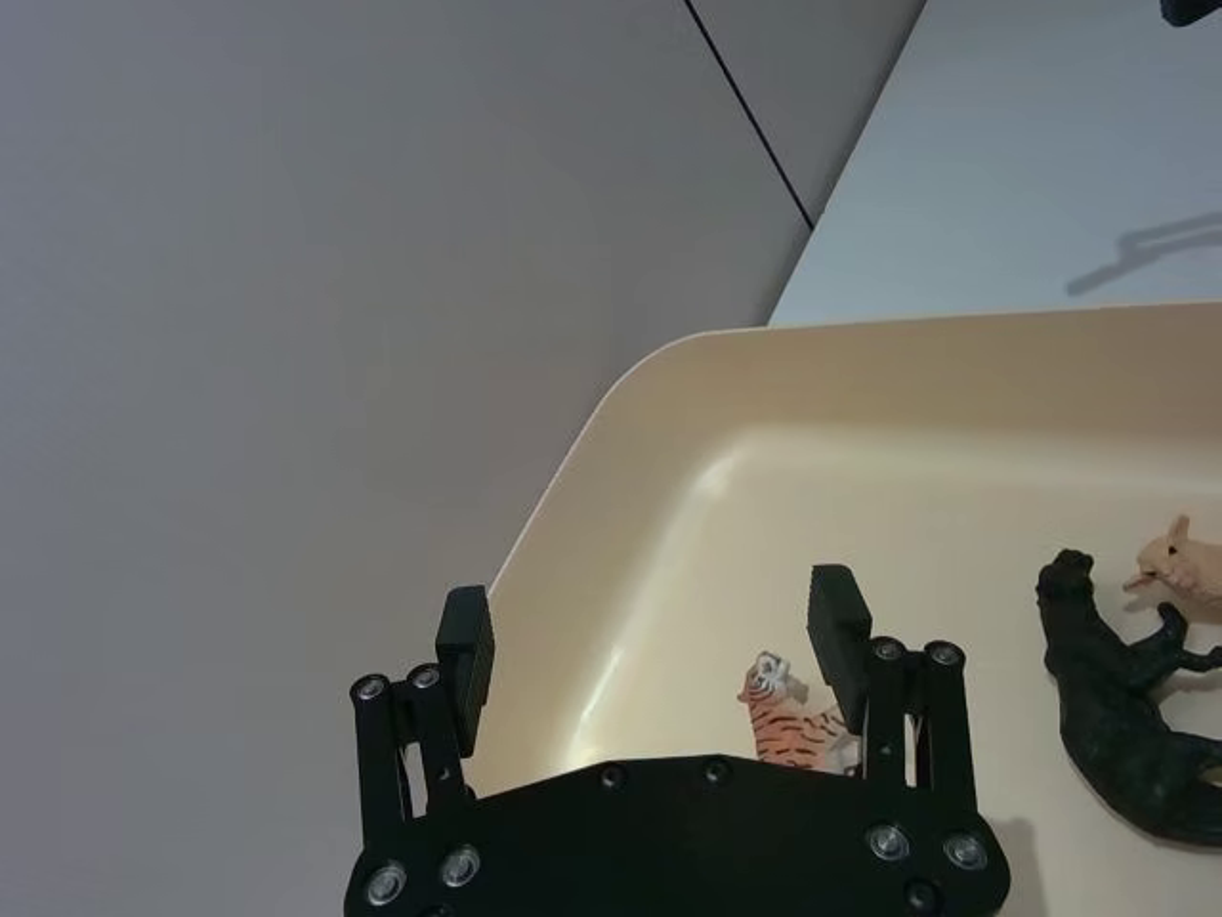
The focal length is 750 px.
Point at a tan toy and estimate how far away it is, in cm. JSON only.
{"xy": [1177, 562], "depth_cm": 24.6}
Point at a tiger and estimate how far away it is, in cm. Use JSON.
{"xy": [795, 736], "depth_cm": 28.5}
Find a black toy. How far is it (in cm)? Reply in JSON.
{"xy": [1148, 768], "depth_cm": 21.6}
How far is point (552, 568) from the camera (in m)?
0.344
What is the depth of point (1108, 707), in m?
0.229
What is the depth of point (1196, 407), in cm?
26.6
